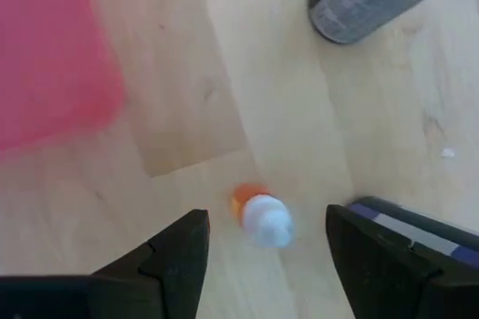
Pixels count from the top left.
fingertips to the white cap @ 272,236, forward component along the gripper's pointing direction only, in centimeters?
Moving straight along its axis, the tool tip reaches the level of the white cap @ 272,236 after 0.8 cm.
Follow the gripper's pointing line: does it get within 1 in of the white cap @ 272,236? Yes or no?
yes
